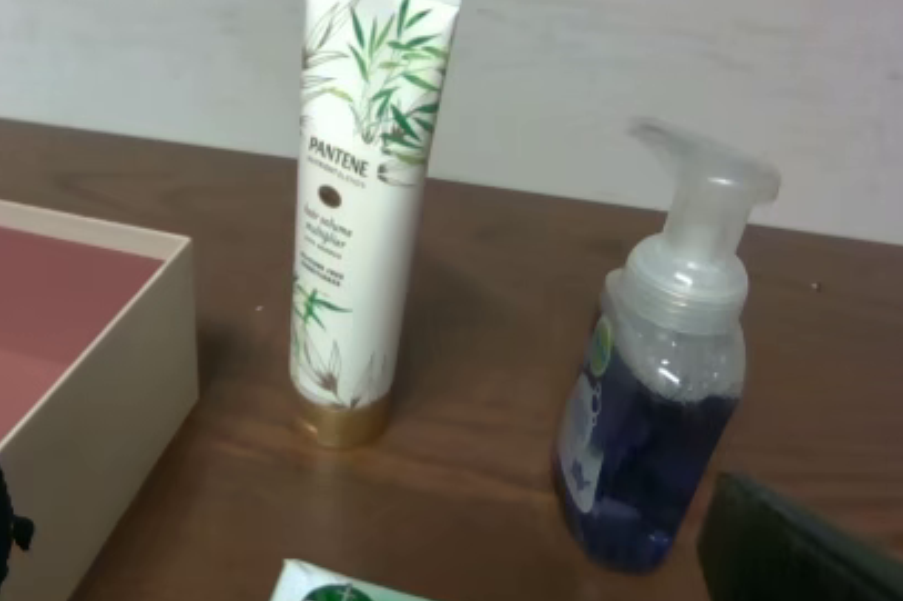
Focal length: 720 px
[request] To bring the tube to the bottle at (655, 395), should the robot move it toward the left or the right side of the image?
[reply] right
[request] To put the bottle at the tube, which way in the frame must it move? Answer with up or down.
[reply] up
